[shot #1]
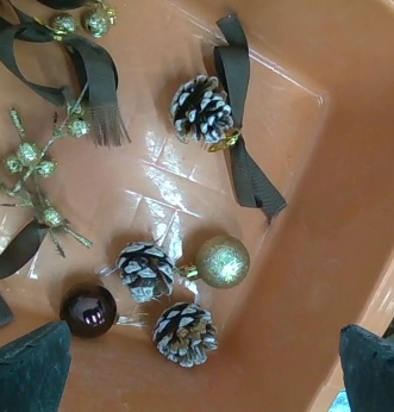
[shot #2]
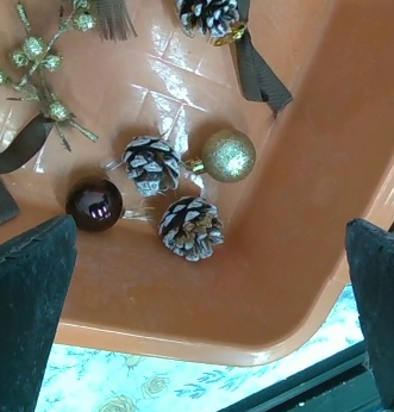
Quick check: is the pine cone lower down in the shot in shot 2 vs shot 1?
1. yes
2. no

2.

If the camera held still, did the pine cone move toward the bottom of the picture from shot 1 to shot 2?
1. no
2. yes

1.

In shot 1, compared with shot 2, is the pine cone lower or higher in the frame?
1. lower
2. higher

1.

